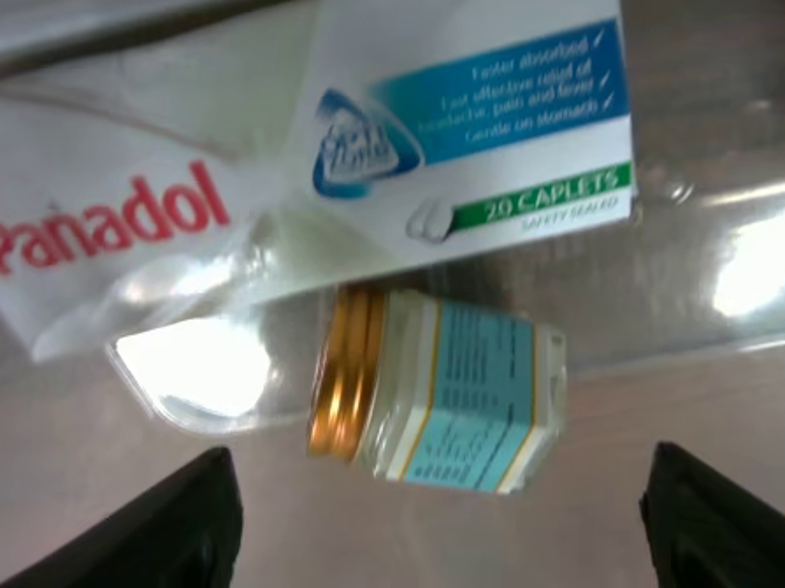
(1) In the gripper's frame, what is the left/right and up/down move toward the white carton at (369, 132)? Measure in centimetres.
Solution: 1.1 left / 5.3 up
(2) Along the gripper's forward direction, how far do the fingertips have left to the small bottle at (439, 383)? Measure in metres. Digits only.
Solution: 0.022
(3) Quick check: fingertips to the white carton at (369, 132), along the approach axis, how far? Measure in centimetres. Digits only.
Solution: 1.9
